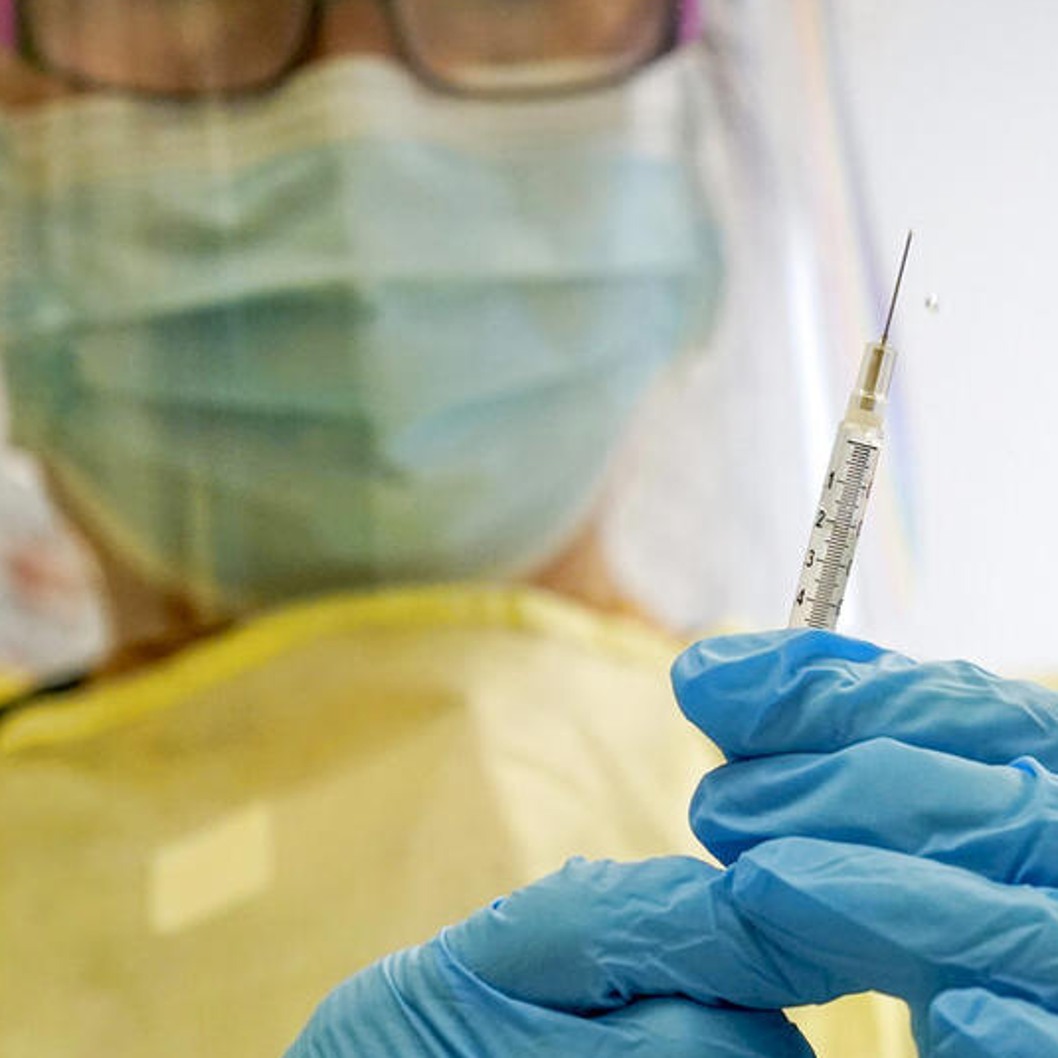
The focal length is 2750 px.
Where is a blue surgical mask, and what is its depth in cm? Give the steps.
Location: (337, 321)
Opposite edges: (4, 345), (716, 285)
Size in pixels = sqrt((716 - 4)**2 + (345 - 285)**2) = 715 px
Physical size ~ 13.2 cm
Depth = focal length * physical size / size in pixels = 2750 * 13.2 / 715 = 50.8 cm
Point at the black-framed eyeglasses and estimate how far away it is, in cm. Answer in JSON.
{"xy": [289, 4], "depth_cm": 50.6}
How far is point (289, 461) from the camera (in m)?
0.508
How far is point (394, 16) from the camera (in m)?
0.504
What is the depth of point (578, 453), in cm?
51.8
